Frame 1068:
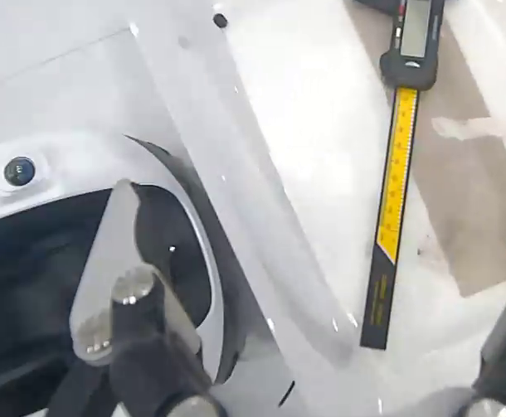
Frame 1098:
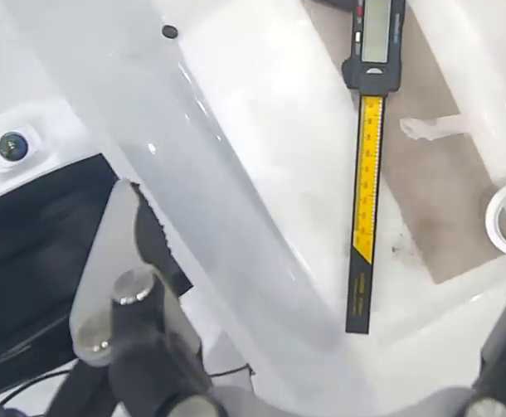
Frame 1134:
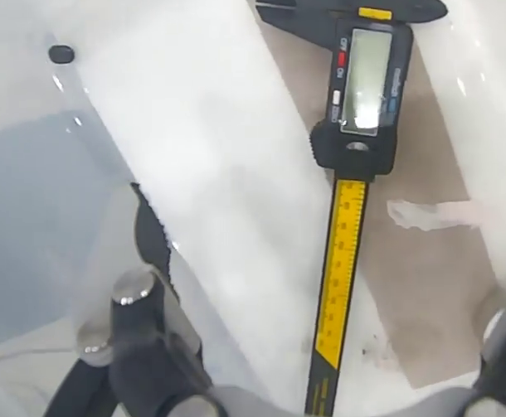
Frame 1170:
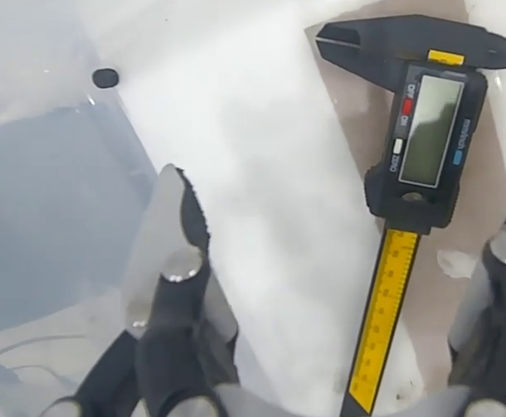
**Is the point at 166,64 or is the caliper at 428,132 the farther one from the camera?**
The point at 166,64.

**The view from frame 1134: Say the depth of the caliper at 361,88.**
5.7 inches.

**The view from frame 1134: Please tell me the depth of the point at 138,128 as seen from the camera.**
7.4 inches.

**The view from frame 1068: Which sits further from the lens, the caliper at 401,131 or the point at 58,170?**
The point at 58,170.

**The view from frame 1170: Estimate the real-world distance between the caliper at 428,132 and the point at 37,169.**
6.7 inches.

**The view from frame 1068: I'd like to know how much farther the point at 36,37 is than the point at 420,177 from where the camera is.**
36.0 inches.

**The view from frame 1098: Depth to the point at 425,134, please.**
9.0 inches.

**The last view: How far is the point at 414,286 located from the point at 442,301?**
0.6 inches.

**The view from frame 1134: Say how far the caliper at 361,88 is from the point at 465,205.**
3.0 inches.

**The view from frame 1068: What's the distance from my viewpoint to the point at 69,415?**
3.4 inches.

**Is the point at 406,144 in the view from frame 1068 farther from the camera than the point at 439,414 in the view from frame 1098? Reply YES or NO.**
YES.

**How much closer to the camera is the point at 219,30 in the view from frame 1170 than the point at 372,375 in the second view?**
5.0 inches.

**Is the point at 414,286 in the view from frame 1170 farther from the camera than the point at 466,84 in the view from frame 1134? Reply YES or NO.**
YES.

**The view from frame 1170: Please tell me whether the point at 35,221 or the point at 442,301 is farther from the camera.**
The point at 35,221.

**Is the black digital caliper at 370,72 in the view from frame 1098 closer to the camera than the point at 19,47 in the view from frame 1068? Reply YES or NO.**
YES.

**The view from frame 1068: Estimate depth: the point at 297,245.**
9.9 inches.

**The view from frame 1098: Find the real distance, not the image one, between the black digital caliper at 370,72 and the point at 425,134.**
2.1 inches.

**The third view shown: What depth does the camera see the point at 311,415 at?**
8.7 inches.

